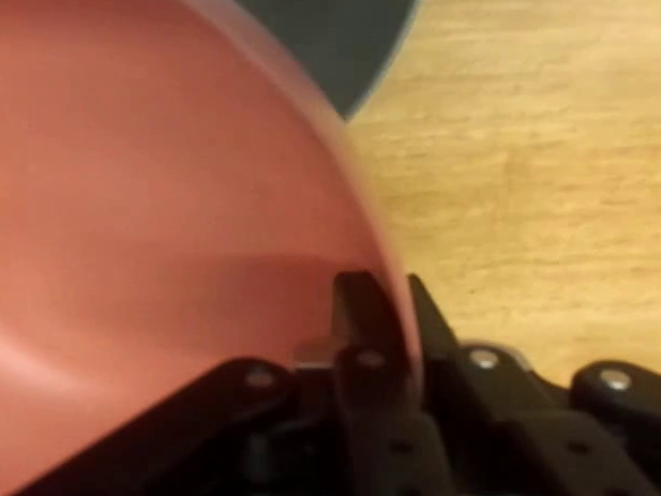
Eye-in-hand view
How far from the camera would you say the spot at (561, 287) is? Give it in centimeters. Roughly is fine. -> 34 centimeters
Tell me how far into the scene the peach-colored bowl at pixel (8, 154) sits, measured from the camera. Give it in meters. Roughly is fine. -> 0.19 meters
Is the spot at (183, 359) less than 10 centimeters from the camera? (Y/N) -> N
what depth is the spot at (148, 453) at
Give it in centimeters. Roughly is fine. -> 10 centimeters
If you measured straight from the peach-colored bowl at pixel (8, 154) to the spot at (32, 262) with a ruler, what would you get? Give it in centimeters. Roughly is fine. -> 3 centimeters
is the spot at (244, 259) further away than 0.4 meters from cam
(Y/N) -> N
